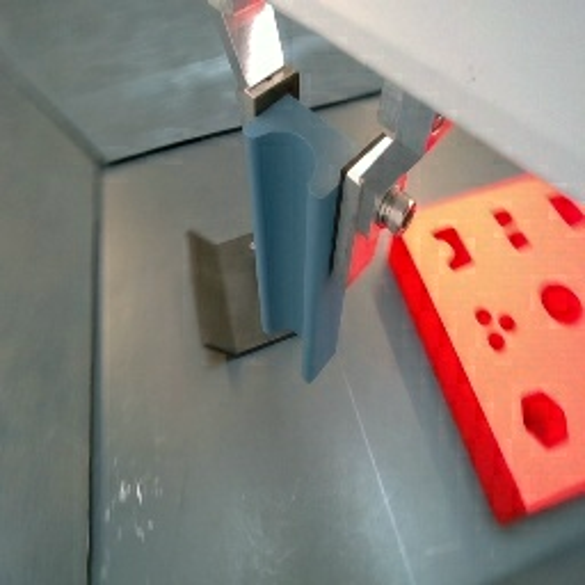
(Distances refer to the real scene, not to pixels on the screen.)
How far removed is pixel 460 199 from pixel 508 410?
0.599 feet

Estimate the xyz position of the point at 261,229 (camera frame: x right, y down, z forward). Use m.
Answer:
(-0.010, -0.021, 0.152)

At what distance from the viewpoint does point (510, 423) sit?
281mm

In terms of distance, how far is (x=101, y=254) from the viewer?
44.9cm

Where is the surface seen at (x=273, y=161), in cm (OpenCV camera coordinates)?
(-0.5, -3.7, 13.4)

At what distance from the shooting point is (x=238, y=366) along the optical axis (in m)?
0.37

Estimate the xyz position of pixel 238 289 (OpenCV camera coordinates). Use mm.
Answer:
(-53, -5, 406)

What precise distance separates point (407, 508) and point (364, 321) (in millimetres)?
144

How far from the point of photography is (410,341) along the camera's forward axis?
37.5cm

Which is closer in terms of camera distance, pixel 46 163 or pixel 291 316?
pixel 291 316

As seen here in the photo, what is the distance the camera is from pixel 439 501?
0.30 meters

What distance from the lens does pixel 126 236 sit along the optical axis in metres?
0.46

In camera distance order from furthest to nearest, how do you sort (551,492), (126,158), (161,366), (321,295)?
1. (126,158)
2. (161,366)
3. (551,492)
4. (321,295)

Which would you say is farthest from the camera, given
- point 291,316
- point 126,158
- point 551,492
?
point 126,158

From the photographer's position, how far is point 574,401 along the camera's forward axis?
0.942 ft

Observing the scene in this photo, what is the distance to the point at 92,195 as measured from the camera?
1.591 ft

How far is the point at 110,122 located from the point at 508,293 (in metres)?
0.53

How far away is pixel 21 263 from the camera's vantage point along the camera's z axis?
0.37 metres

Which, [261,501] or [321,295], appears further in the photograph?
[261,501]

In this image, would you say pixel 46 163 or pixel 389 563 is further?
pixel 46 163

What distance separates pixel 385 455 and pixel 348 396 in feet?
0.17

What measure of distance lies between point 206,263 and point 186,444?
148mm

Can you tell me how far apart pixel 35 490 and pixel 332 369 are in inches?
10.60
